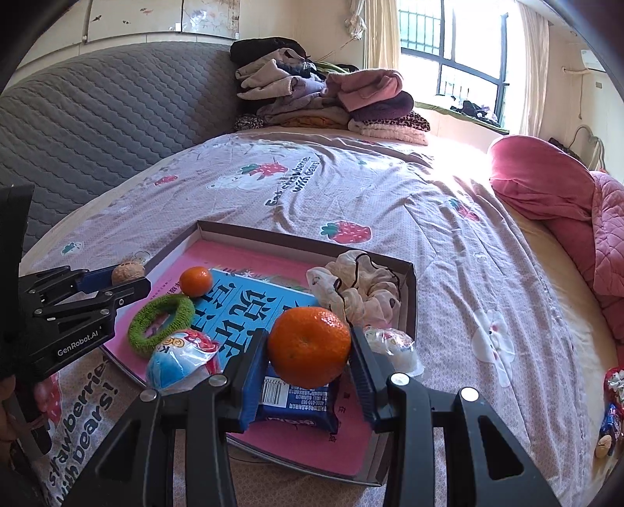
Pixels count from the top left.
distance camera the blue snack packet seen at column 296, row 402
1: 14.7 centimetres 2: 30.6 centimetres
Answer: 1
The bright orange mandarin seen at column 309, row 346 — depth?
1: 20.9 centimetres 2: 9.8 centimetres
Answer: 2
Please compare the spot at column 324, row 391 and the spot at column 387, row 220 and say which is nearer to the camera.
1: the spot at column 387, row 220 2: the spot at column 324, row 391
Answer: 2
